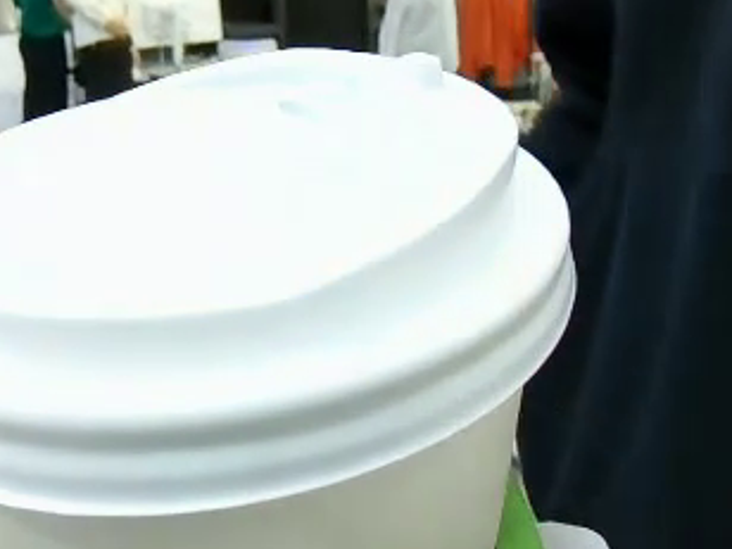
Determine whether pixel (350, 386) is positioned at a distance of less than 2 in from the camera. no
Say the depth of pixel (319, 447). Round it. Roughly 3 in.
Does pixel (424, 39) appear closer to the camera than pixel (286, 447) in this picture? no
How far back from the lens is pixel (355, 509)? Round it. The depth is 3 in.
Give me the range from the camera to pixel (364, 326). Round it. Pixel (364, 326) sits about 3 in away.
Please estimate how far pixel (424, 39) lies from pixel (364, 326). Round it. Somewhere around 148 in.
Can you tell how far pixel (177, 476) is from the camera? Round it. 3 in.
